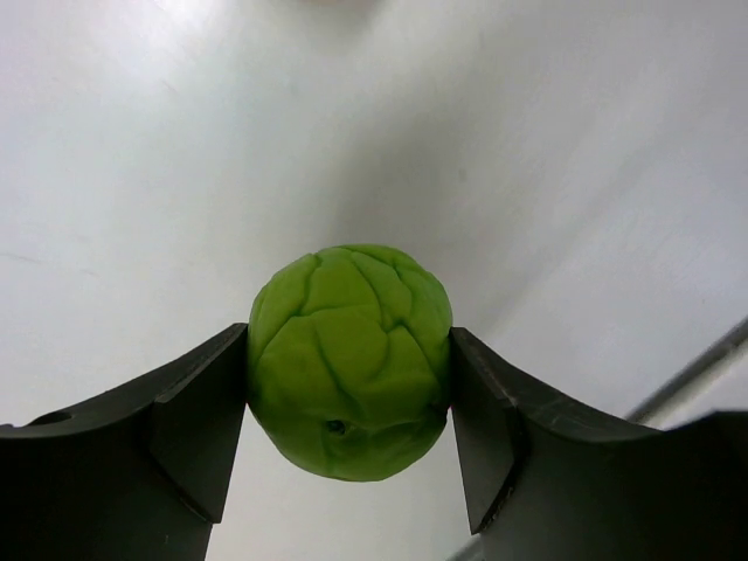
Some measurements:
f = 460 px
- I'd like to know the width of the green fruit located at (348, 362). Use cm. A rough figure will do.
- Approx. 5 centimeters
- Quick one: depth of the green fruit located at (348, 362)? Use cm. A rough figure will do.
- Approx. 11 centimeters
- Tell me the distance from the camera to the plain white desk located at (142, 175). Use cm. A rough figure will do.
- Approx. 22 centimeters
